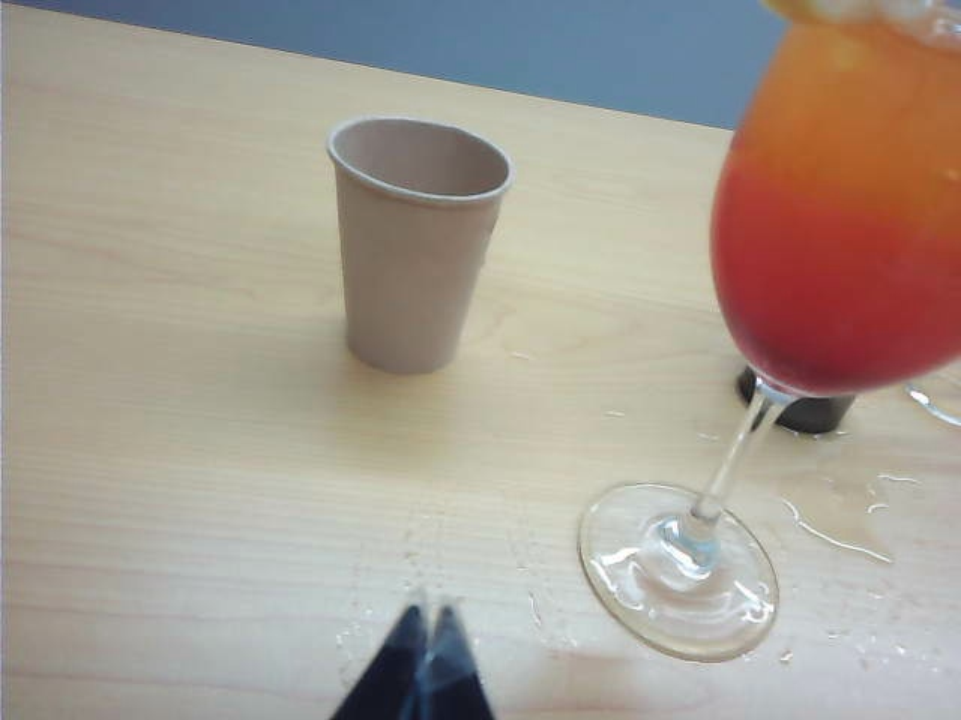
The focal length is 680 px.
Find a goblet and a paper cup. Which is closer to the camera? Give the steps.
Goblet: at (843, 240), depth ≈ 14.1 cm
Paper cup: at (413, 246), depth ≈ 25.9 cm
Comparison: 14.1 < 25.9
Closer to the camera: goblet
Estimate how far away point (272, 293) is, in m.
0.339
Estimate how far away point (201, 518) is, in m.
0.233
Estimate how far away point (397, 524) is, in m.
0.245
